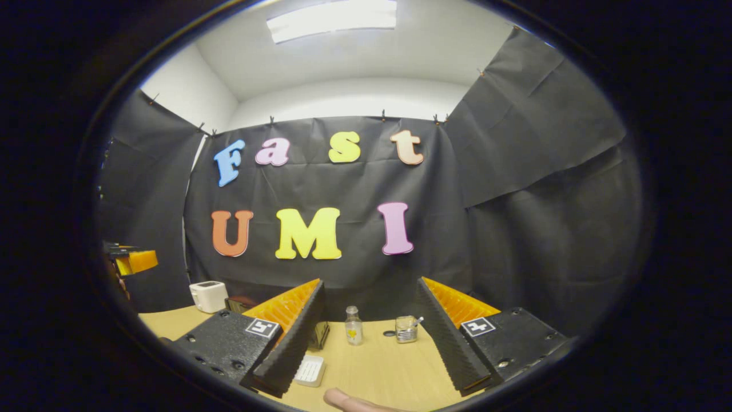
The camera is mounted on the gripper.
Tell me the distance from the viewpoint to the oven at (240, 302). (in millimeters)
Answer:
roughly 463 millimeters
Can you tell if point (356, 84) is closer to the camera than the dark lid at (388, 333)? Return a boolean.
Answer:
false
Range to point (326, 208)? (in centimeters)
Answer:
roughly 96.1 centimeters
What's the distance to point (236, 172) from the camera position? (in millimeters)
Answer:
roughly 950 millimeters
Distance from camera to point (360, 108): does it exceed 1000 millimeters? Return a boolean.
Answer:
true
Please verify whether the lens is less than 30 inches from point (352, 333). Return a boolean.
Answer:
true
